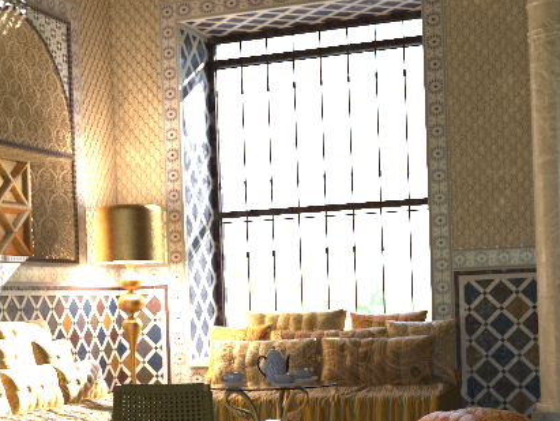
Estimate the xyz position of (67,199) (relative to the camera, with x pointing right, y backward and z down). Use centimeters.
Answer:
(-233, -1313, -12)

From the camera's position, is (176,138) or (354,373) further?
(176,138)

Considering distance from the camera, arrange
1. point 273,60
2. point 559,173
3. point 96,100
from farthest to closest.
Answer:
point 273,60 > point 96,100 > point 559,173

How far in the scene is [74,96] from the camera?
13.4 meters

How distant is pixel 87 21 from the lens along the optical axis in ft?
45.4

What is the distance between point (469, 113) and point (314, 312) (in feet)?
8.73

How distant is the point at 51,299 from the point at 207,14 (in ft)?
12.6

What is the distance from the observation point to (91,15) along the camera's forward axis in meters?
14.0

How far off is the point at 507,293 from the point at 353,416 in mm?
2219

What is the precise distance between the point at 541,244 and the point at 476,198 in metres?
1.24

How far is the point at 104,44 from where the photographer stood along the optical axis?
1421 centimetres

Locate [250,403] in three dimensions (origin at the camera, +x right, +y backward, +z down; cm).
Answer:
(-25, -1010, 163)

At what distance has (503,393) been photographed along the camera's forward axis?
12.7m

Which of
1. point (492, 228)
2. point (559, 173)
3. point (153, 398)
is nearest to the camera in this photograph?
point (153, 398)

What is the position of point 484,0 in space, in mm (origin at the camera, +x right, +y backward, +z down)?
(2106, -13078, -2163)

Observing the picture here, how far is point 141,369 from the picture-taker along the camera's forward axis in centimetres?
1402

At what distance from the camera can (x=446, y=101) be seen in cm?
1313

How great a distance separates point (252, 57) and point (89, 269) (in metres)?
3.38

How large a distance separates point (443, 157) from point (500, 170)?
0.61m

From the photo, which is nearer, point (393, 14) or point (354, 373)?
point (354, 373)

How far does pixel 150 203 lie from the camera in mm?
14107

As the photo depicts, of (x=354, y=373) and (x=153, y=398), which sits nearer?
(x=153, y=398)

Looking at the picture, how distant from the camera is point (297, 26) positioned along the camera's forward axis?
14.7 m
